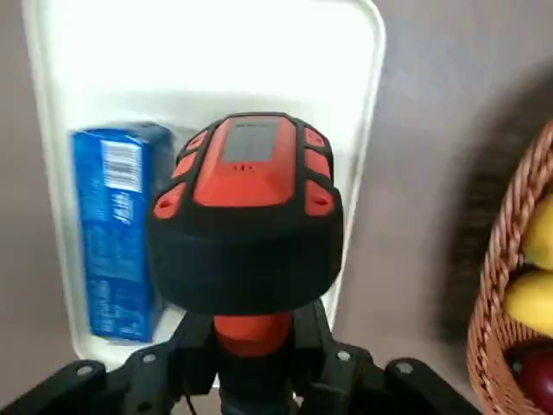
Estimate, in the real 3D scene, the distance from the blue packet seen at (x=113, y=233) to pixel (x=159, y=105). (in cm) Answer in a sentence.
The estimated distance from pixel (x=159, y=105) to the blue packet seen at (x=113, y=233) is 10.7 cm.
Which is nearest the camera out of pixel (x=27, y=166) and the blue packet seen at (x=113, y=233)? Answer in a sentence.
Of the blue packet seen at (x=113, y=233) and pixel (x=27, y=166), the one nearer the lens is the blue packet seen at (x=113, y=233).
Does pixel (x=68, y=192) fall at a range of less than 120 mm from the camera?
Nope.
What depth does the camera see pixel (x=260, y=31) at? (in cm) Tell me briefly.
Pixel (x=260, y=31) is at a depth of 24.5 cm.
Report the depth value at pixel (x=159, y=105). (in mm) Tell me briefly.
Pixel (x=159, y=105) has a depth from the camera of 268 mm.
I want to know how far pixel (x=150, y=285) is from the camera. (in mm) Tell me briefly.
In camera coordinates, pixel (x=150, y=285) has a depth of 270 mm.
